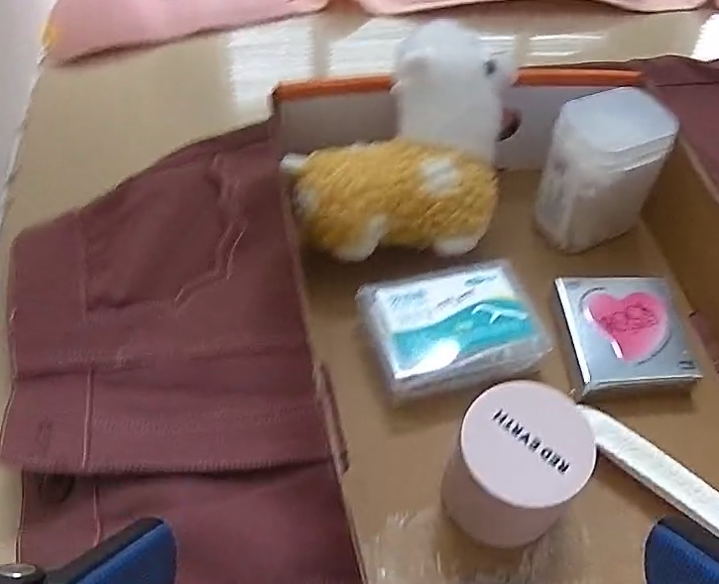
Input: I want to know how far pixel column 578, row 296 is from the camera. Give it in m. Format: JSON
Output: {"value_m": 0.369}
Input: I want to know how far pixel column 332, row 562 is from the camera. Give it in m. Format: JSON
Output: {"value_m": 0.292}
Input: I want to know how far pixel column 546, row 200 is from the camera. Give it in m. Format: JSON
Output: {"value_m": 0.406}
Input: I want to know how far pixel column 25, row 524 is from the camera. Give it in m. Format: JSON
Output: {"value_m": 0.305}
Input: I want to know how far pixel column 299, row 216 is from the camera. Give it in m. Format: JSON
Output: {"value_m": 0.369}
